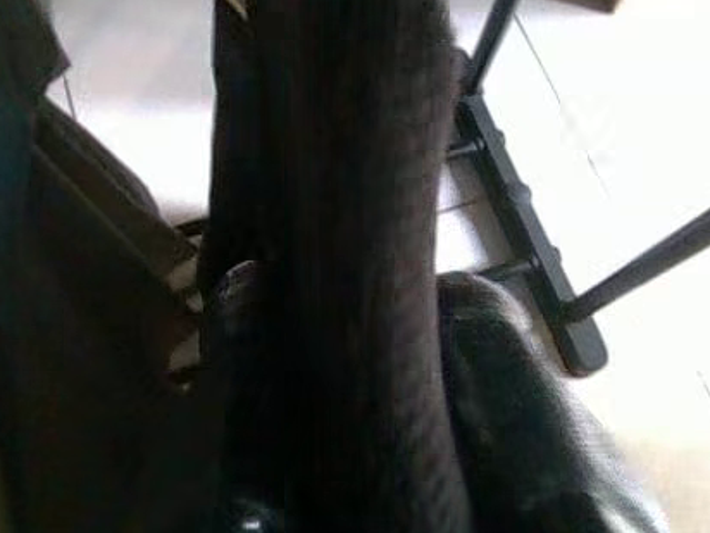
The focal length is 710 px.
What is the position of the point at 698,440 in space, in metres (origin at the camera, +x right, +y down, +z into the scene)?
(0.344, 0.174, 0.752)

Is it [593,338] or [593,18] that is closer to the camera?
[593,338]

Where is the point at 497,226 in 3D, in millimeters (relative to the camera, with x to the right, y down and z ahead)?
(158, -44, 808)

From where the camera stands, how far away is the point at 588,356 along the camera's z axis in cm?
71.2

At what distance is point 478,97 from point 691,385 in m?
0.383

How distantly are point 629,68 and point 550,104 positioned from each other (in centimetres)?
11.8

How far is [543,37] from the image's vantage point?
886 millimetres

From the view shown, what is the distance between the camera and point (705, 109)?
2.866 ft

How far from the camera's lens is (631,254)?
810 millimetres

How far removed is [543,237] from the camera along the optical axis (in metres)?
0.755

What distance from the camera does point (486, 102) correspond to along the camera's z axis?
849 millimetres

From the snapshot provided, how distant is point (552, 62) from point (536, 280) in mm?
288

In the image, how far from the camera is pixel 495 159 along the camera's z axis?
0.795 metres

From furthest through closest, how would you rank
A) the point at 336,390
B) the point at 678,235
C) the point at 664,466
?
1. the point at 664,466
2. the point at 678,235
3. the point at 336,390

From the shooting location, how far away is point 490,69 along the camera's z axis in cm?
85.2

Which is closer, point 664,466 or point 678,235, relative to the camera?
point 678,235

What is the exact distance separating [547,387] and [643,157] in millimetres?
855
